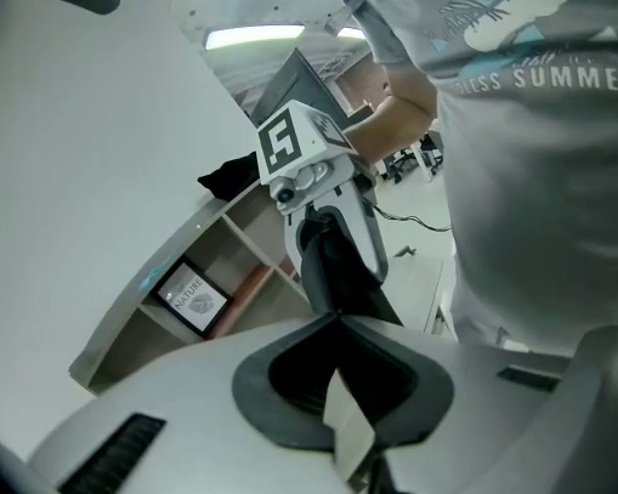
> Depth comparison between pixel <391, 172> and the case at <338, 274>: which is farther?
Pixel <391, 172>.
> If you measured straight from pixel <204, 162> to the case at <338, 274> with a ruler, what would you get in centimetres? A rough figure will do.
62 cm.
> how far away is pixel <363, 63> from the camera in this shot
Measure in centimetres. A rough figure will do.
281 cm.
